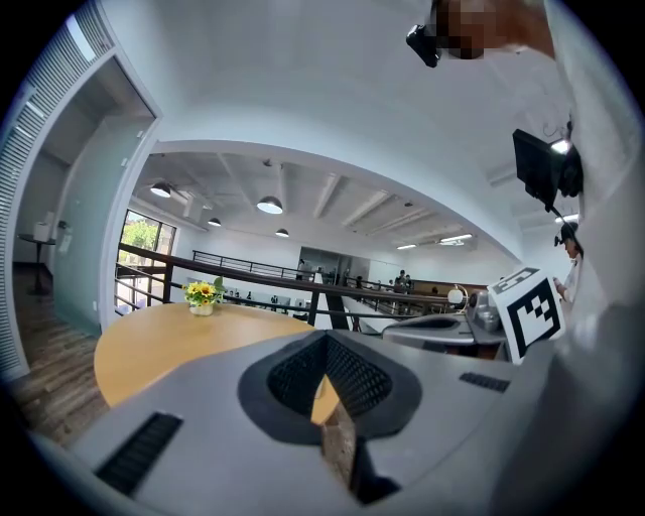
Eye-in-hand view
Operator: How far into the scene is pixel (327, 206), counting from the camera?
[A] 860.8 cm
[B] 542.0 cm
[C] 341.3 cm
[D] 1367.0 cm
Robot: B
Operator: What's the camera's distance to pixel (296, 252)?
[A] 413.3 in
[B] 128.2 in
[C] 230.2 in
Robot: C
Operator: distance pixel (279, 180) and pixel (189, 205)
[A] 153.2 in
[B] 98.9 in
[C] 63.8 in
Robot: B
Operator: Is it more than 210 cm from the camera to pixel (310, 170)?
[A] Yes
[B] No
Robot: A
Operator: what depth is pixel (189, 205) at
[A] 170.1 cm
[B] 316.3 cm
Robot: B
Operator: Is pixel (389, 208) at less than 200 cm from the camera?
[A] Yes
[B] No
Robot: B
